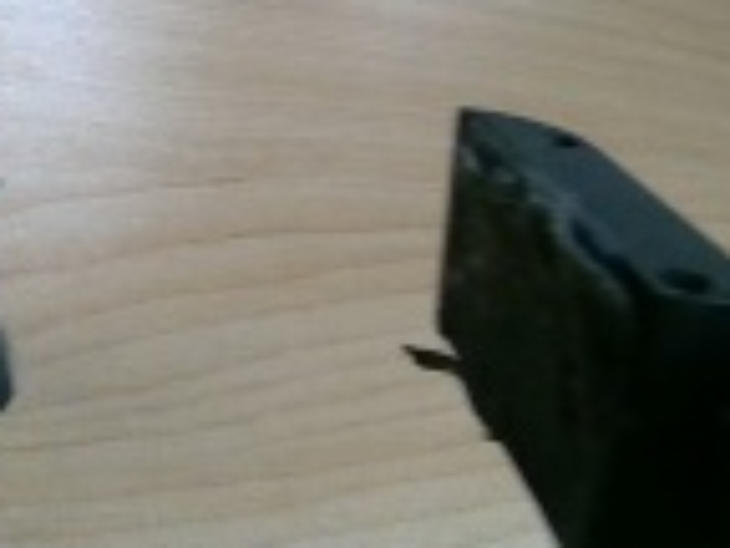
Please estimate how far the surface at (x=321, y=459) lies from the surface at (x=707, y=261). 10.1 cm
What is the depth value of the surface at (x=595, y=119)? 28.5 cm
Depth reading at the surface at (x=468, y=474)? 18.7 cm
Farther one, the surface at (x=321, y=459) or the surface at (x=666, y=93)? The surface at (x=666, y=93)
How far away from the viewer does the surface at (x=139, y=230) sit? 19.4 cm
Are the camera and the surface at (x=626, y=114) separated by more than 20 cm? Return a boolean. True
distance camera the surface at (x=707, y=261) 8.5 cm
